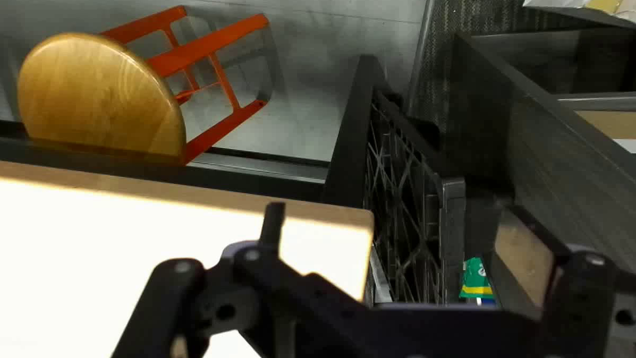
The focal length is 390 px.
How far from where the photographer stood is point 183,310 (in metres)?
0.092

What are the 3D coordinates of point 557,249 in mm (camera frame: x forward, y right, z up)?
(126, 78, -23)

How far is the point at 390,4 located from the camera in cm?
120.2

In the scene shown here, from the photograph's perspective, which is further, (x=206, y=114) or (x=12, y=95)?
(x=12, y=95)

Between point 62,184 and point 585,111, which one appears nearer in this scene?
point 62,184

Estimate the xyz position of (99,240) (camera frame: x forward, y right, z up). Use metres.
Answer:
(0.439, -0.244, -0.069)

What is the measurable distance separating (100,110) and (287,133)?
75.5cm

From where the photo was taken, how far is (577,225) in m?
0.435

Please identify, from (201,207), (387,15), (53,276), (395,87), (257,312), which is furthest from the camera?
(395,87)

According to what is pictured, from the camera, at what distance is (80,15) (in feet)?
4.490

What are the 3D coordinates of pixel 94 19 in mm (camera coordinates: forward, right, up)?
(1369, -778, 554)

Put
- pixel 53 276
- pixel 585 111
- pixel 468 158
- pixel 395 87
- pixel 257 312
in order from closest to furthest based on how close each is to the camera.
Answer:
pixel 257 312 < pixel 53 276 < pixel 585 111 < pixel 468 158 < pixel 395 87

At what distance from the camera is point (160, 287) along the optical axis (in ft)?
0.325

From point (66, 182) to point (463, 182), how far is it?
0.523 metres

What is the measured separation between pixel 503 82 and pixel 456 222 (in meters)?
0.281

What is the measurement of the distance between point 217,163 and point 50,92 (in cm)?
46.3

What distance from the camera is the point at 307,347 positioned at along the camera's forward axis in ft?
0.340

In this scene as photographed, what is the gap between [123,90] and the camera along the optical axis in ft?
2.349

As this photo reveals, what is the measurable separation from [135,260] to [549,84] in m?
1.228

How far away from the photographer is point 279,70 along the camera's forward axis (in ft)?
4.398

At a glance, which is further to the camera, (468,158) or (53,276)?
(468,158)

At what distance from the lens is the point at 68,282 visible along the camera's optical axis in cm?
47.9

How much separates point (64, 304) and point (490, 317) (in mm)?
558
